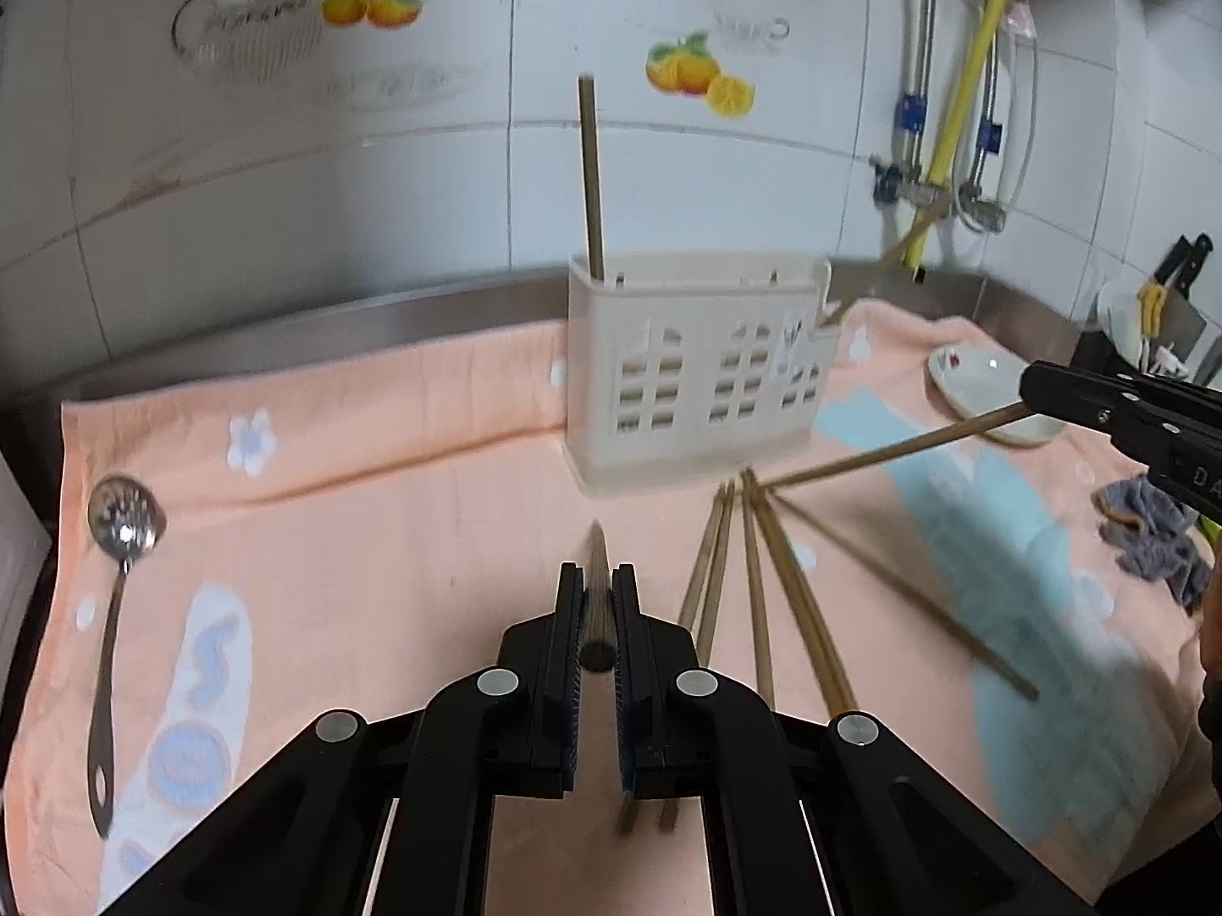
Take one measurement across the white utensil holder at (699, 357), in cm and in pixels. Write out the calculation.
Actual span: about 15.1 cm
Opposite edges: (699, 252), (705, 472)
Span in pixels = sqrt((705 - 699)^2 + (472 - 252)^2) = 220 px
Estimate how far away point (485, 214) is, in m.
0.333
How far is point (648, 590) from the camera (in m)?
0.281
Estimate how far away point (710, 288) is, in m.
0.270
